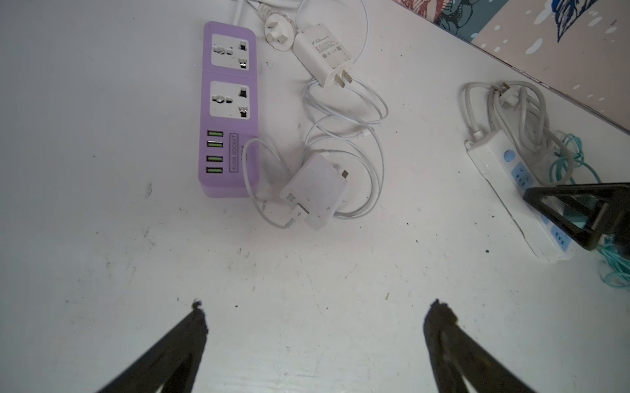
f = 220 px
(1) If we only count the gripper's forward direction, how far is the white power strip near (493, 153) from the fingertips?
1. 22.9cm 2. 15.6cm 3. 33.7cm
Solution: 1
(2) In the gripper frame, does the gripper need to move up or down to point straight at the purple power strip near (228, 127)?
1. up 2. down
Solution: 1
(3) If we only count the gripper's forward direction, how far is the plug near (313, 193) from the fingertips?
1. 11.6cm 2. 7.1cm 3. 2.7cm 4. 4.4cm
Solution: 1
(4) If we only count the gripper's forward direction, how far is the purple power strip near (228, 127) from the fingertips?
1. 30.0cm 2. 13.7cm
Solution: 2
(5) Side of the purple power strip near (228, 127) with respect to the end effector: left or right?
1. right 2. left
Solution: 2
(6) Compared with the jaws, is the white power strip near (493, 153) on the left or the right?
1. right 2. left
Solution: 1
